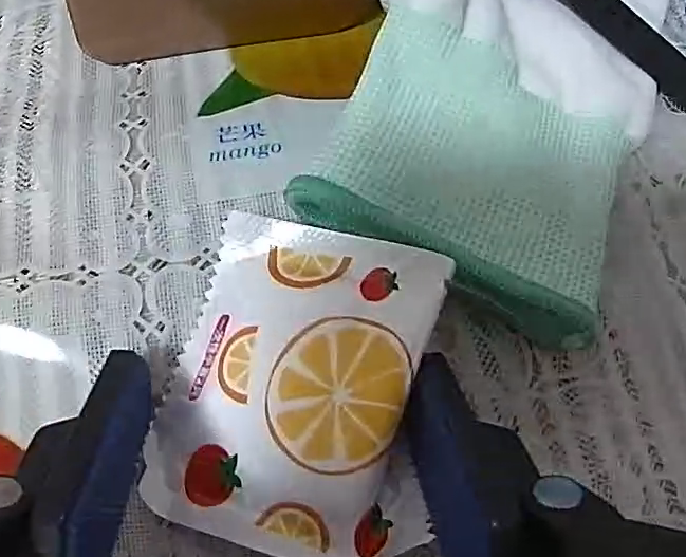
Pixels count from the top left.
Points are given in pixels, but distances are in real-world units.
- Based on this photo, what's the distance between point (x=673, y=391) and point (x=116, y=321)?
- 122 mm
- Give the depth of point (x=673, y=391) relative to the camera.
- 133 mm
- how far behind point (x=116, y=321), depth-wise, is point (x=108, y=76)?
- 32 mm
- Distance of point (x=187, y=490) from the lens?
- 108 mm
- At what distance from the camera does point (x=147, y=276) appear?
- 132 mm
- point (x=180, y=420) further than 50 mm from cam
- yes
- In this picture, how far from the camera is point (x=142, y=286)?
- 131 mm
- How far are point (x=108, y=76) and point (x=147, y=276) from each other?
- 63 mm
